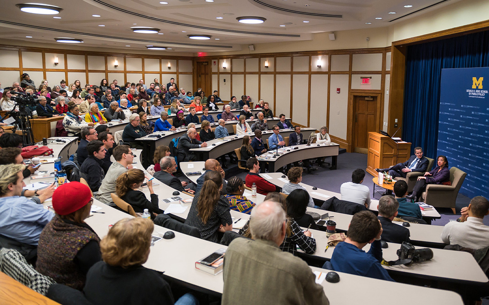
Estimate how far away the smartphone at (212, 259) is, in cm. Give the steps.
Edges: (203, 264), (221, 253)
Actual span across the line of sight ≈ 15.1 cm
Span in pixels = √((221 − 203)² + (264 − 253)²) = 21 px
Focal length ≈ 370 px
Depth = focal length × actual span / span in pixels = 370 × 15.1 / 21 = 266.0 cm
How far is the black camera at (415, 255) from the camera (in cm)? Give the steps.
Edges: (397, 249), (432, 258)
Actual span across the line of sight ≈ 28.8 cm
Span in pixels = √((432 − 397)² + (258 − 249)²) = 36 px
Depth = focal length × actual span / span in pixels = 370 × 28.8 / 36 = 296.0 cm
